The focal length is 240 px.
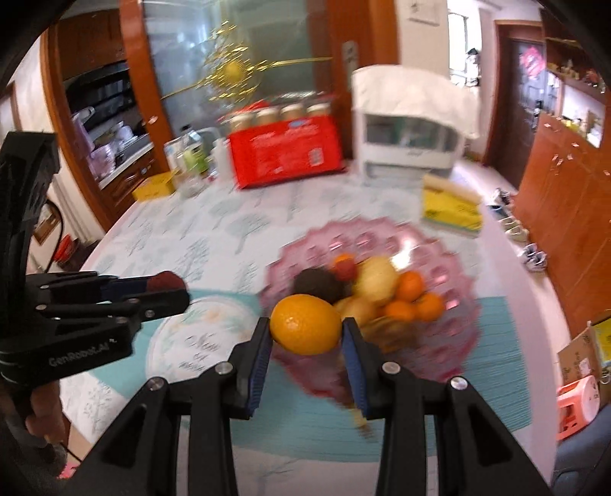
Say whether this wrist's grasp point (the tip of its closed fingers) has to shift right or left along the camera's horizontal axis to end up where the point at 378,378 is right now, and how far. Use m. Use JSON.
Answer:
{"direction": "right", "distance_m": 0.025}

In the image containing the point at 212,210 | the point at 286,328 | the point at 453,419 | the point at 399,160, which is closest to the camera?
the point at 453,419

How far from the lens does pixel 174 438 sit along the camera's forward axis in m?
0.052

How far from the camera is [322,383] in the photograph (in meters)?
0.203

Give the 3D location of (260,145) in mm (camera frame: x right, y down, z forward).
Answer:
(-114, -292, 521)

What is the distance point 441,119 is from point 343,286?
1.337ft

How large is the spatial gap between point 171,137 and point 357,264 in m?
0.840

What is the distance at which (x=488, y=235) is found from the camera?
39.6 cm

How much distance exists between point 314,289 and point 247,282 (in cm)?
15.0

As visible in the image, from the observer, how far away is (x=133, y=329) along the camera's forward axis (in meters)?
0.090

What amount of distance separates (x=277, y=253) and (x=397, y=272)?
0.219 metres

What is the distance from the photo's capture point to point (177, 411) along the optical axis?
0.062 m

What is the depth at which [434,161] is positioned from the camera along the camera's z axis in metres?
0.450

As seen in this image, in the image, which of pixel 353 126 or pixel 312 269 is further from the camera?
pixel 353 126

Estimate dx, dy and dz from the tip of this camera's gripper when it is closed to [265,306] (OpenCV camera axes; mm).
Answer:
(-48, 15, 138)

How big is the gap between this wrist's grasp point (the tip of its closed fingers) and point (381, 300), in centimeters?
17.7

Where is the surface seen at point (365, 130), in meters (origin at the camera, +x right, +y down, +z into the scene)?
(0.130, -0.289, 0.441)

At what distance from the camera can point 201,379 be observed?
0.224 feet

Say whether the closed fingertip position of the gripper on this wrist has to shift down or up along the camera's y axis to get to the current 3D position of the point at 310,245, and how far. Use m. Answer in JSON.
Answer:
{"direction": "up", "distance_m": 0.061}

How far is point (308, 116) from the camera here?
0.513 m

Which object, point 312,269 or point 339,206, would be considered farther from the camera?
point 339,206

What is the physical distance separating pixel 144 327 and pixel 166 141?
0.720m

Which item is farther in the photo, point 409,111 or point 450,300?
point 409,111

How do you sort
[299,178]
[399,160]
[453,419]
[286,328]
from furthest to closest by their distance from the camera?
[299,178], [399,160], [286,328], [453,419]

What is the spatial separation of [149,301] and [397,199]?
0.520 metres

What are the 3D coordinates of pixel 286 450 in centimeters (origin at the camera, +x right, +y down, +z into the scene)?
(-2.3, 21.7, 20.5)

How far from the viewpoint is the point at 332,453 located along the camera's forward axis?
198mm
